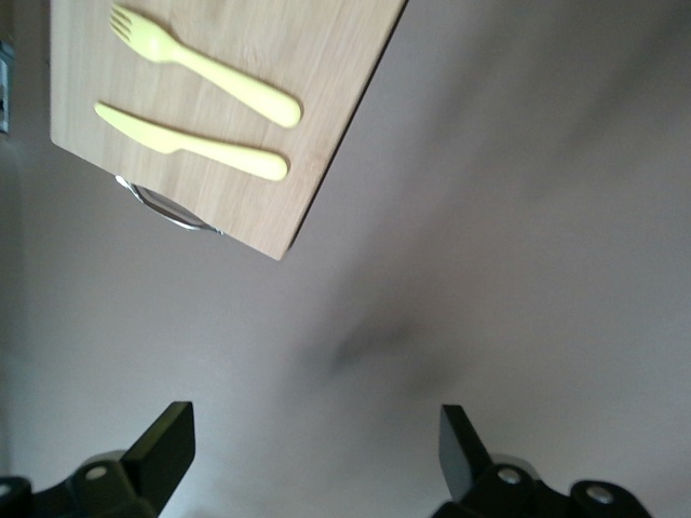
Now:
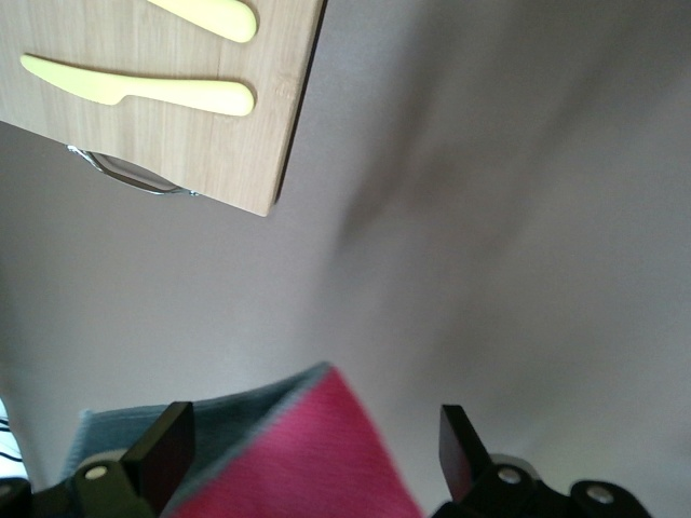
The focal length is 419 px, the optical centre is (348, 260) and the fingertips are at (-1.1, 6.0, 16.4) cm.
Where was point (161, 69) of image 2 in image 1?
[213, 133]
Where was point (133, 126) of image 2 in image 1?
[179, 172]
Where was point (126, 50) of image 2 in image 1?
[188, 114]
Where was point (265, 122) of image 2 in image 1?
[293, 187]
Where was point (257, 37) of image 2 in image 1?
[299, 124]
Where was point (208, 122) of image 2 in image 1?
[245, 180]
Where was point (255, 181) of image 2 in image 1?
[275, 231]
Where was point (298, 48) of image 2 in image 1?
[331, 137]
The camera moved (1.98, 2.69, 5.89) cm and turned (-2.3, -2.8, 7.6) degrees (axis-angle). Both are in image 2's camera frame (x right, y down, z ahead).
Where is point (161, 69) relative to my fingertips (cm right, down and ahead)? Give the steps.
In image 1: (213, 133)
Lens distortion: small
Without the rotation = (213, 133) rotated by (2.3, 2.8, -7.6) degrees = (217, 134)
Shift in y = 134 - 69 = 65 px
Pixels from centre = 134 - 260 = -126 px
Depth = (focal length × move down - pixels from centre × move ahead) / shift = (419 × 2.69 - (-126) × 5.89) / 65 = (1127.11 - (-742.14)) / 65 = 1869.25 / 65 = 28.8 cm
Right of the camera ≈ -13.0 cm
Down from the camera ≈ -13.3 cm
Offset = (right, down, depth) - fingertips = (-13.0, -13.3, 28.8) - (-1.1, 6.0, 16.4) = (-11.9, -19.3, 12.4) cm
Is that point where the fingertips would close? no
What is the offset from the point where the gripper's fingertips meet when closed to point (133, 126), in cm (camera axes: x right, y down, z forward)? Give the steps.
In image 1: (179, 172)
Lens distortion: small
Without the rotation = (179, 172) rotated by (2.3, 2.8, -7.6) degrees = (190, 178)
Shift in x = 190 - 133 = 57 px
Pixels from centre = 190 - 348 = -158 px
Depth = (focal length × move right - pixels from centre × move ahead) / shift = (419 × 1.98 - (-158) × 5.89) / 57 = (829.62 - (-930.62)) / 57 = 1760.24 / 57 = 30.9 cm
Right of the camera ≈ -16.0 cm
Down from the camera ≈ -10.0 cm
Offset = (right, down, depth) - fingertips = (-16.0, -10.0, 30.9) - (-1.1, 6.0, 16.4) = (-14.9, -16.0, 14.5) cm
Is that point where the fingertips would close? no
